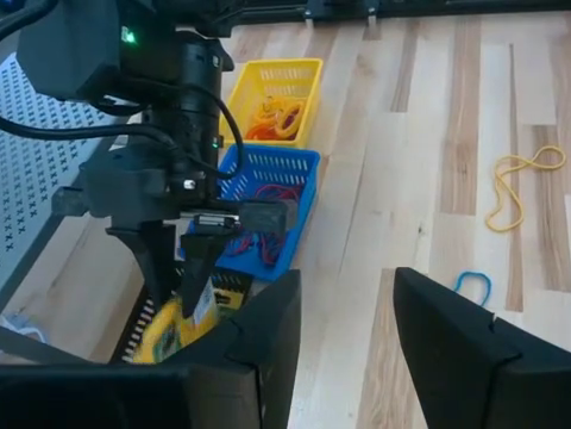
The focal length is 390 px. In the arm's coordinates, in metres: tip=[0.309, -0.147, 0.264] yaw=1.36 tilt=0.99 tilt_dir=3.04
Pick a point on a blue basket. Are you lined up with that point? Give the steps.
Blue basket: pixel (278, 166)
Going straight down, the gripper lands at: (384, 428)
Offset right in the picture ≈ -0.093 m
Offset up in the picture ≈ 0.269 m
Picture right, in the arm's axes = (cos(yaw), sin(yaw)) = (cos(1.36), sin(1.36)) = (0.209, 0.978)
Picture up, in the arm's axes = (-sin(yaw), cos(yaw)) = (-0.978, 0.209)
Move = offset right * picture right + offset up * picture up = -0.093 * (0.209, 0.978) + 0.269 * (-0.978, 0.209) = (-0.283, -0.035) m
New position = tip + move = (0.309, -0.147) + (-0.283, -0.035) = (0.026, -0.182) m
Distance to move = sqrt((-0.283)^2 + (-0.035)^2) = 0.285 m
Lined up (within 0.02 m)? 0.285 >= 0.02, so no
